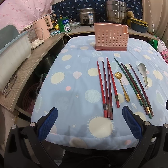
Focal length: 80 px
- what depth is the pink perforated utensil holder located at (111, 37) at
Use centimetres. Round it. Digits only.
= 33
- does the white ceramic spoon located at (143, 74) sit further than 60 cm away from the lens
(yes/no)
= No.
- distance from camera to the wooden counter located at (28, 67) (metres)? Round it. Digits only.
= 0.33
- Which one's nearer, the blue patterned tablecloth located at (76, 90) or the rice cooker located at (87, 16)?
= blue patterned tablecloth
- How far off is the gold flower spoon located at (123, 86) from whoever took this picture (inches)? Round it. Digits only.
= 10
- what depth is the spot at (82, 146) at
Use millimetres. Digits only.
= 161
